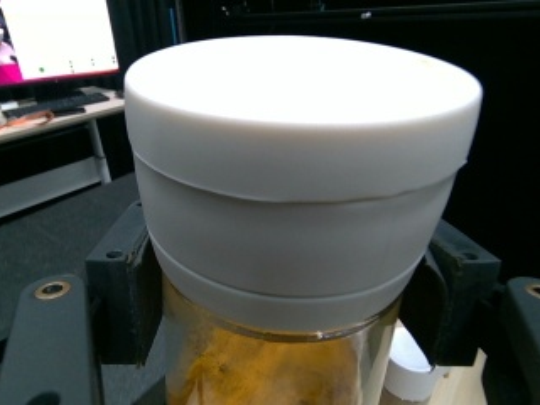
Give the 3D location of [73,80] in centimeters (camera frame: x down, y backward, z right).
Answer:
(-55.9, -160.3, -89.8)

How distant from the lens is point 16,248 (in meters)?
0.211

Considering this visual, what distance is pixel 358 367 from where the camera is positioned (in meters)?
0.075

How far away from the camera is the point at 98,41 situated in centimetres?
160.9

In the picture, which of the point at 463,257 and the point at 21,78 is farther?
the point at 21,78

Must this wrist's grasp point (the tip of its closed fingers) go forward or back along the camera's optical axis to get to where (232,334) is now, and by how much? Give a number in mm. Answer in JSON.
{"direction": "back", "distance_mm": 47}

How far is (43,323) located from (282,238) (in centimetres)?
4.2

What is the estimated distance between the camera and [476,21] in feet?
2.915

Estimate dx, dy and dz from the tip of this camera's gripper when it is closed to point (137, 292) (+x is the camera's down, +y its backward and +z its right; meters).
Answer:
(0.011, 0.042, -0.028)

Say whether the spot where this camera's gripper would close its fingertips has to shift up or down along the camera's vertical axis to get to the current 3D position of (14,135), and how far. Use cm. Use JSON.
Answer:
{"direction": "up", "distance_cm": 24.0}

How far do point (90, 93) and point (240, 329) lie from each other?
1.893 metres

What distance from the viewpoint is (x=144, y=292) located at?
7.6 centimetres

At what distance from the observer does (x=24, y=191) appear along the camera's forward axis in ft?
5.411

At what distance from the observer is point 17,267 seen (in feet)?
0.636

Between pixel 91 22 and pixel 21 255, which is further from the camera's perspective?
pixel 91 22

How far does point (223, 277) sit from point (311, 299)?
0.049ft

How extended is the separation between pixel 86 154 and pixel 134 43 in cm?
61.1

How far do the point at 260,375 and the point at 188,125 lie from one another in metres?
0.049

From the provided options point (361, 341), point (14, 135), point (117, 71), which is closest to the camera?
point (361, 341)

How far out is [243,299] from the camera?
0.202 feet

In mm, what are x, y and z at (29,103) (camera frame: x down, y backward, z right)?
(-424, -1492, -1032)

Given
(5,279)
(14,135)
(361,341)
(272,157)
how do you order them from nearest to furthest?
(272,157) < (361,341) < (5,279) < (14,135)

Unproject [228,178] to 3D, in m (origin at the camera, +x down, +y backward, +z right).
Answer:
(-0.003, -0.049, -0.006)

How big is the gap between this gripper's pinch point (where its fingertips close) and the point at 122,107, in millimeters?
1576

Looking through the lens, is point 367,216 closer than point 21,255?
Yes

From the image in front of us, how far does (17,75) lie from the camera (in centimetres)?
145.6

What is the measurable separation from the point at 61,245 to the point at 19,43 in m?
1.659
